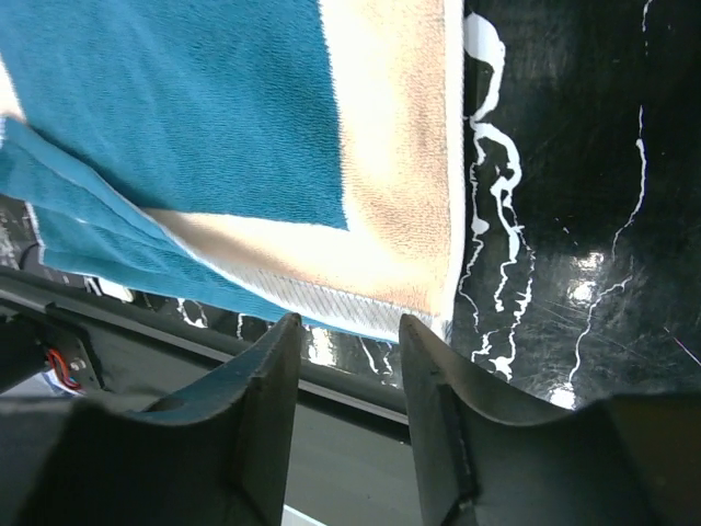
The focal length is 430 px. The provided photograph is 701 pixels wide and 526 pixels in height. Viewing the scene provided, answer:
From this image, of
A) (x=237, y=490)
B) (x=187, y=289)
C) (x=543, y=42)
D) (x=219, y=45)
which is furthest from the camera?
(x=187, y=289)

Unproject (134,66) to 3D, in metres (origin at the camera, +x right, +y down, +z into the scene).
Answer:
(-0.117, -0.107, 0.225)

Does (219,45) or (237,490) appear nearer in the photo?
(237,490)

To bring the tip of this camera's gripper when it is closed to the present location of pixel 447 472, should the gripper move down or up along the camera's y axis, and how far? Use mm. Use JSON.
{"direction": "down", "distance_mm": 19}

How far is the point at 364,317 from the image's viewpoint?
20.4 cm

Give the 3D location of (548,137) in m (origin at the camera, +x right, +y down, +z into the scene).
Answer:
(0.070, -0.047, 0.154)

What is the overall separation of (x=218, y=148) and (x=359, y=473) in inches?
8.77

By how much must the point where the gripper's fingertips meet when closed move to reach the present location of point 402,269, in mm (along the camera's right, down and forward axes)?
(23, -19, 44)

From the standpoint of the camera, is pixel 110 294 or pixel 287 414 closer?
pixel 287 414

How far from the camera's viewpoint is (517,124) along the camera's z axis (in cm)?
15.7

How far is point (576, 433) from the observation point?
4.0cm

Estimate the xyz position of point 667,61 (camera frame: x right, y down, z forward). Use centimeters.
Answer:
(9.6, -6.3, 13.0)

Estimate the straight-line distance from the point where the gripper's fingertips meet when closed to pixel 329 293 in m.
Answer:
0.07

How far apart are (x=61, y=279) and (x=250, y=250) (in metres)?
0.27

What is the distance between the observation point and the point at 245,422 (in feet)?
0.25

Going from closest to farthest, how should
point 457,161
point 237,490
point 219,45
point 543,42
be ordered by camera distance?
1. point 237,490
2. point 543,42
3. point 457,161
4. point 219,45

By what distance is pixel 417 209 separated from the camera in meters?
0.18

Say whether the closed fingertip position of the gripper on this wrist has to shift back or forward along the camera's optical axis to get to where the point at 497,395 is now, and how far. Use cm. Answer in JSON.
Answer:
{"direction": "back", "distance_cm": 7.0}

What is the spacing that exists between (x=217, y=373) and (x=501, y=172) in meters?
0.13

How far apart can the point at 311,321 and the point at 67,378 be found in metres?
0.39

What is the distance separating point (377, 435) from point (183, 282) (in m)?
0.16

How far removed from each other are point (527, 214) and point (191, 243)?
0.18 meters

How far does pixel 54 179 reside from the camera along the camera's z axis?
0.958 ft

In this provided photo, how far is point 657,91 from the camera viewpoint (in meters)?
0.13

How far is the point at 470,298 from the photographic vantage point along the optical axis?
19.6cm

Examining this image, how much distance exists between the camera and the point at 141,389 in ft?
1.32

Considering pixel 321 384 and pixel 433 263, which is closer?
pixel 433 263
